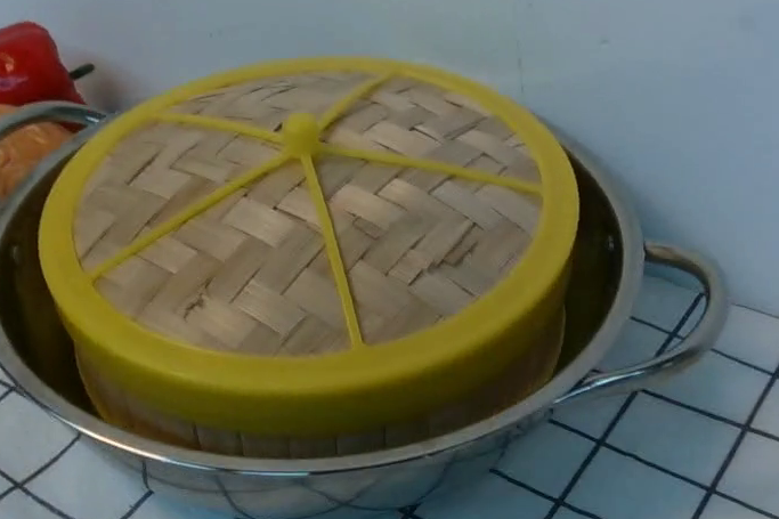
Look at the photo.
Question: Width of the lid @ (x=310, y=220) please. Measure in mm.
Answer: 205

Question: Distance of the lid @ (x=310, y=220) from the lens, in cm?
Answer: 38.9

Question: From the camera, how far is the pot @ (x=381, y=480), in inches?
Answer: 14.4

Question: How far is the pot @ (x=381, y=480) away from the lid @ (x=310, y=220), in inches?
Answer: 4.0

